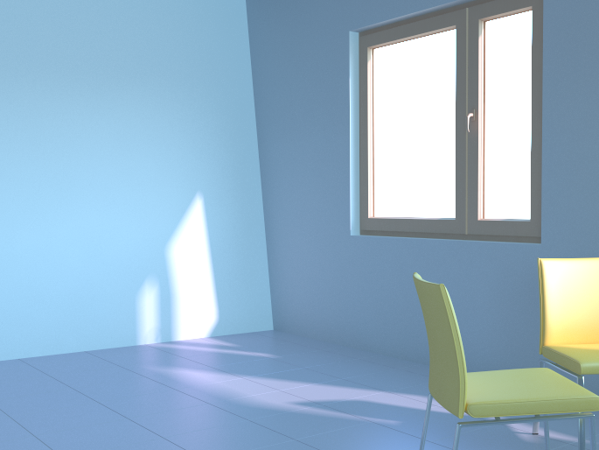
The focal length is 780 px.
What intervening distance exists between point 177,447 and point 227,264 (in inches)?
103

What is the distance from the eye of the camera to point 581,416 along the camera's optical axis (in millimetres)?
2089

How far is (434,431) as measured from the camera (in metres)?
3.07

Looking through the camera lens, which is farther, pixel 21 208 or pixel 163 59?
pixel 163 59

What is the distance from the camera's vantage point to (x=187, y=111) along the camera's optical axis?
17.9 feet

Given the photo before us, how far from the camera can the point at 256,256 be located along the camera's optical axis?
5.63 meters

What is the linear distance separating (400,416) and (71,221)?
102 inches

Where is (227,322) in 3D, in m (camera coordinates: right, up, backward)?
(-0.50, -0.68, -5.45)

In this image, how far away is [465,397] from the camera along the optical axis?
209cm

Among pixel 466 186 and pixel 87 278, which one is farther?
pixel 87 278

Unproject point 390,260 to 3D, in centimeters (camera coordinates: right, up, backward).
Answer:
(54, -21, -456)

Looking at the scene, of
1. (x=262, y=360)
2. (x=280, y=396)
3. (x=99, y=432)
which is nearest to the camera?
(x=99, y=432)

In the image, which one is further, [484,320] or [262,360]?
[262,360]

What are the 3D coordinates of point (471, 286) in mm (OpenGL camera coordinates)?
(907, -324, -4027)

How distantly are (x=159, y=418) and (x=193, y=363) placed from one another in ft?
3.70

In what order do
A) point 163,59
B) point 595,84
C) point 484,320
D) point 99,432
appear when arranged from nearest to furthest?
point 99,432 → point 595,84 → point 484,320 → point 163,59

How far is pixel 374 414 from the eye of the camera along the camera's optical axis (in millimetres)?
3335

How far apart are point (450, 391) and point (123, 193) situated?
136 inches

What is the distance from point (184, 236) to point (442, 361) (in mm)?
3372

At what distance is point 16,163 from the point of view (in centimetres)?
477

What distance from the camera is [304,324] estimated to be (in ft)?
17.4

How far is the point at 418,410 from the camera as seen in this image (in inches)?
133

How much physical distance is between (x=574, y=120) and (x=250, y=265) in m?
2.76
